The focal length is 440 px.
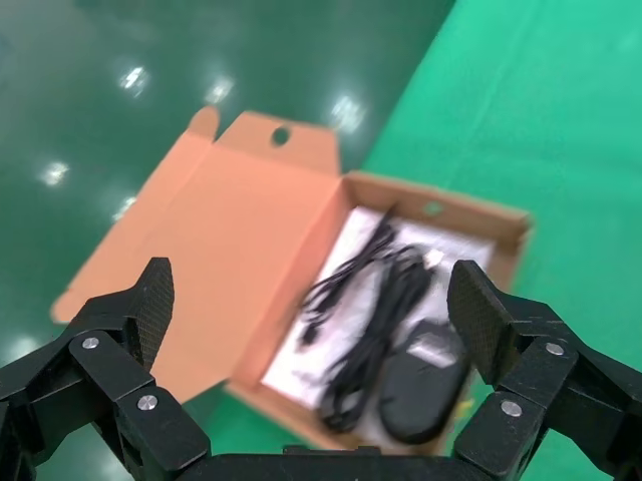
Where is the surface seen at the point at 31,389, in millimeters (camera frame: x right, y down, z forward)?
(-64, 33, 90)

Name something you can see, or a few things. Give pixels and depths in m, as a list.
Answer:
- mouse [420,379]: 0.353 m

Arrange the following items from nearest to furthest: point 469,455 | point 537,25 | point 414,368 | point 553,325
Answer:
point 469,455
point 553,325
point 414,368
point 537,25

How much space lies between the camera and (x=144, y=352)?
0.123m

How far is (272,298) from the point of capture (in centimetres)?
40.4

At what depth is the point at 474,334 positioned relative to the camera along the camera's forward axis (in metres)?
0.142

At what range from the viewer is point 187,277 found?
44.2cm

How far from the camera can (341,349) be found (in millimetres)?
390

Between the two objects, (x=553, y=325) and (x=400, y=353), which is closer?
(x=553, y=325)

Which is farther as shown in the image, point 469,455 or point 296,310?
point 296,310

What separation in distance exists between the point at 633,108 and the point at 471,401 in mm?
306

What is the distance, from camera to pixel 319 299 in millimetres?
418

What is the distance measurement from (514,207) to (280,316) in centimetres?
23.4

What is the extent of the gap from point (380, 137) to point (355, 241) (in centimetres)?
13.1

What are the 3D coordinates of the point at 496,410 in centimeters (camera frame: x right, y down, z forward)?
(3.4, 3.3, 8.6)

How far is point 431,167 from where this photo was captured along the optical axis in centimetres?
45.5

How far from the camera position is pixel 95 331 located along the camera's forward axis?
0.105 m

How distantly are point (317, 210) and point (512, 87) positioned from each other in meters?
0.244
